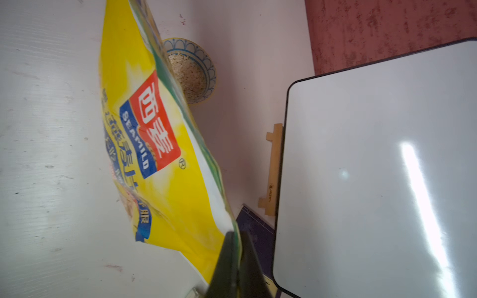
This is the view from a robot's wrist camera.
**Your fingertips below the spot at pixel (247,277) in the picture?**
No.

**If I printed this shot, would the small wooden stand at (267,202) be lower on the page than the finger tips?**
No.

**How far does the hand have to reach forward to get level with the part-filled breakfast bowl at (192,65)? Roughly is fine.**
It's 30 cm.

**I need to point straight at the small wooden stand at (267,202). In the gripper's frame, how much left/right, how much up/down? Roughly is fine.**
Move the gripper 6 cm right and 17 cm down.

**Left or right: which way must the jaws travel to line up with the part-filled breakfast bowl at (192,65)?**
Left, as far as I can tell.

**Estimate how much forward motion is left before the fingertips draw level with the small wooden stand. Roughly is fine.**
Estimated 20 cm.

